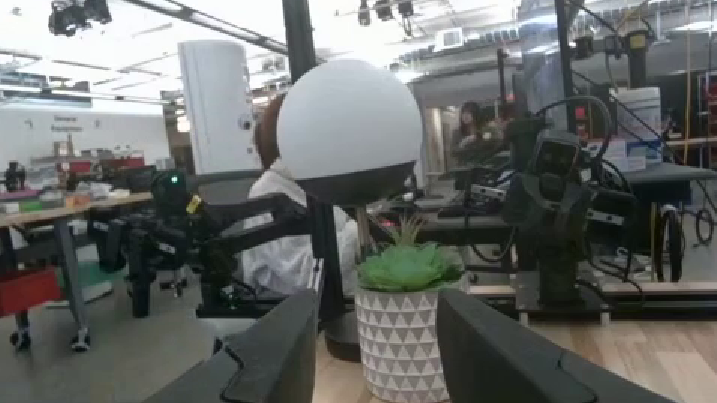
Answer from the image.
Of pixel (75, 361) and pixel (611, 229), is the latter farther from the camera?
No

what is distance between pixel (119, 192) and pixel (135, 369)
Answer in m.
It's about 1.37 m.

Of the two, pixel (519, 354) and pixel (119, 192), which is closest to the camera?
Pixel (519, 354) is in front.

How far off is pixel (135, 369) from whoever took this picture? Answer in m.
That's 2.96 m.

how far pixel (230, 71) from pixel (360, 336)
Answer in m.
Around 3.68 m.

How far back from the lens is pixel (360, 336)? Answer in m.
I'd say 0.56 m.

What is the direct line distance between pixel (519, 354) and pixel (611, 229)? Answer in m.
Roughly 0.57 m.

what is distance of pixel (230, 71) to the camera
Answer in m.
Its depth is about 3.89 m.

